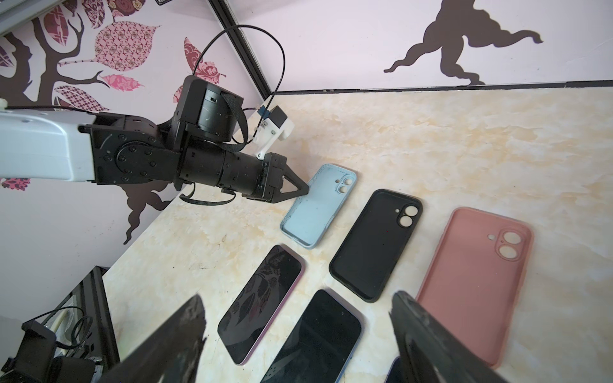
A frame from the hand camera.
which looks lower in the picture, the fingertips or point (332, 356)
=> Point (332, 356)
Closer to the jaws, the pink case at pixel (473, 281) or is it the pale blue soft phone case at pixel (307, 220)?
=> The pink case
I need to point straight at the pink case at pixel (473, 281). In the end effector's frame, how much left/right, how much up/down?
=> 7.6 inches to the right, 4.2 inches down
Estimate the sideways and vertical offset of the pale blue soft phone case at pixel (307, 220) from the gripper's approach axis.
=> 0.8 inches to the right, 5.5 inches down
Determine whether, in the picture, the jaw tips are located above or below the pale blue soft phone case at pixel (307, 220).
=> Below
